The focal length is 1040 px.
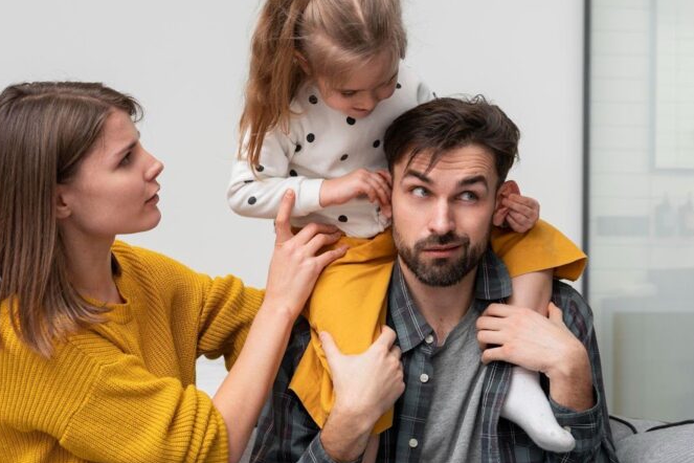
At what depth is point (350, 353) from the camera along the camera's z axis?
1.72 meters

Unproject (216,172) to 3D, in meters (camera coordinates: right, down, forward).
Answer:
(-0.56, -0.26, 4.48)

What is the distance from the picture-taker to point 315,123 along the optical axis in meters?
1.98

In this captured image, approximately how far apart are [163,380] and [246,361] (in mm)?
151

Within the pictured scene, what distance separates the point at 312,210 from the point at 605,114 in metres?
2.84

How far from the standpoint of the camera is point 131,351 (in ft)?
5.21

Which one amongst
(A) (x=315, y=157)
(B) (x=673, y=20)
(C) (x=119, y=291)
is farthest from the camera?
(B) (x=673, y=20)

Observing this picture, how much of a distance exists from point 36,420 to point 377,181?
738 millimetres

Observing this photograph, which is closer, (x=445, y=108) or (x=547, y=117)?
(x=445, y=108)

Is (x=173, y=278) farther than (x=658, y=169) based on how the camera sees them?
No

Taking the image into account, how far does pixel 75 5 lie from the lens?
4.43 m

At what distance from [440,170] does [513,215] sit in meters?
0.21

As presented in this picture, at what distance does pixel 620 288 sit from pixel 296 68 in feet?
8.92

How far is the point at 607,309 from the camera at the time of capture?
14.6 ft

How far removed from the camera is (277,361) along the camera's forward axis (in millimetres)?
1634

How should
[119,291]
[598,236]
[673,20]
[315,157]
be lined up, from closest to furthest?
[119,291]
[315,157]
[673,20]
[598,236]

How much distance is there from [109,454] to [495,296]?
752 millimetres

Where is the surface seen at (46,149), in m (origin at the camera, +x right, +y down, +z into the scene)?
(-0.44, -0.12, 1.51)

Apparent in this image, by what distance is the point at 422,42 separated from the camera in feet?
15.0

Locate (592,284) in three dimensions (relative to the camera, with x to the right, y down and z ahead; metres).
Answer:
(1.08, 0.23, 4.61)

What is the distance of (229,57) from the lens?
4517 millimetres

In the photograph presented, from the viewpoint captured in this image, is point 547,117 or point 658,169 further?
point 547,117

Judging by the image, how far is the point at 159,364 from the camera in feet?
5.46
